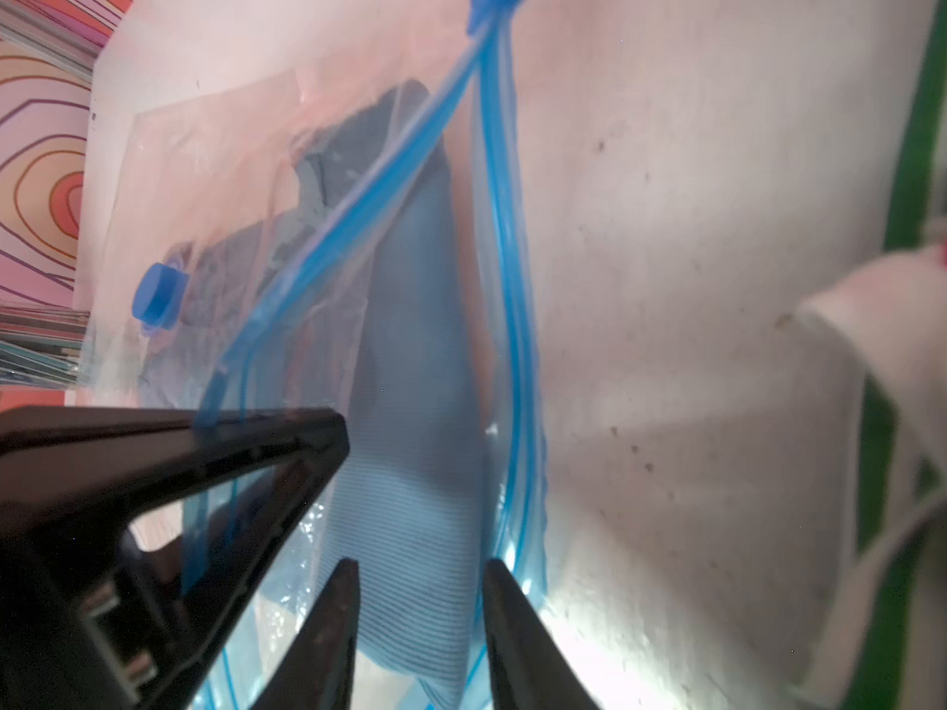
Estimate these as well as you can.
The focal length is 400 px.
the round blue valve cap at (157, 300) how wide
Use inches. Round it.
1 in wide.
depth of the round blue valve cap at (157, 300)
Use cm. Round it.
Estimated at 23 cm.
